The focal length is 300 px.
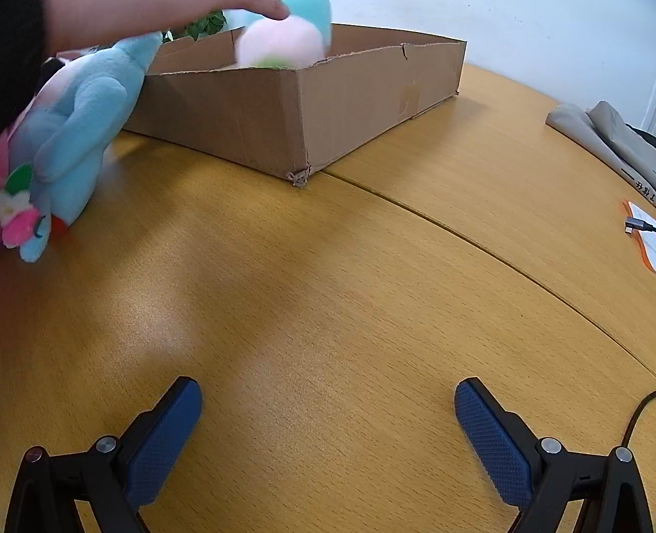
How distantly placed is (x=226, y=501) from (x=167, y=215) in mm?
183

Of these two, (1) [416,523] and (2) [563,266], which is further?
(2) [563,266]

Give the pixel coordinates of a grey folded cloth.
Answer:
[619, 147]

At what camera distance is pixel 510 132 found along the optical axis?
0.317 m

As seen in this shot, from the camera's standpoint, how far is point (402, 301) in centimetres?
14.9

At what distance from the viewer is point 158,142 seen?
0.278 meters

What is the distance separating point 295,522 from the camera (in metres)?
0.083

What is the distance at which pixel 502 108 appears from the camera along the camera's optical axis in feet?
1.267

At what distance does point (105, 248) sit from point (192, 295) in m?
0.096

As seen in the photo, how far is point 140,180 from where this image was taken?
0.756 ft

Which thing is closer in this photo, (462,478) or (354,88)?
(462,478)

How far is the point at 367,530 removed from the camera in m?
0.081

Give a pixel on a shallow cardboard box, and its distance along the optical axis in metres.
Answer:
(283, 103), 0.166 metres

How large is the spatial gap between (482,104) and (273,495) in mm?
517

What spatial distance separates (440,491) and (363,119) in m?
0.248

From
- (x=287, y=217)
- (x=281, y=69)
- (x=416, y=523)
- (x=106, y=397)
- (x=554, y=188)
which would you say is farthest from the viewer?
(x=554, y=188)

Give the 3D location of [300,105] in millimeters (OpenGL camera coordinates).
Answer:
(-16, 96, -164)

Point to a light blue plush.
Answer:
[81,123]

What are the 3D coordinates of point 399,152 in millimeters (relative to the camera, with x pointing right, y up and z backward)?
(62, 101, -248)

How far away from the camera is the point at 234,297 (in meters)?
0.150
